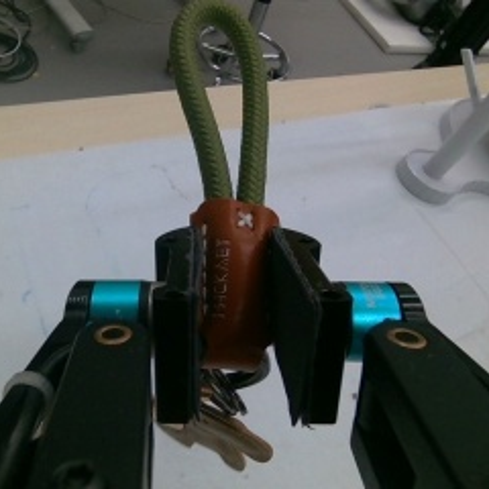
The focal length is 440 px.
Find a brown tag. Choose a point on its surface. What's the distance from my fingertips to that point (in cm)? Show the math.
Where the fingertips would meet: at (229, 273), depth ≈ 11.4 cm
Brown tag: at (235, 223), depth ≈ 11.2 cm
Forward = object depth − fingertip depth = 11.2 − 11.4 = -0.2 cm
Right of the fingertips ≈ 0.1 cm
Down from the fingertips ≈ -1.3 cm
Distance = √(forward² + right² + down²) = √((-0.2)² + 0.1² + (-1.3)²) = 1.3 cm
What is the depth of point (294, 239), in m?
0.11
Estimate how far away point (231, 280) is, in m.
0.10
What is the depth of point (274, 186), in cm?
37.7
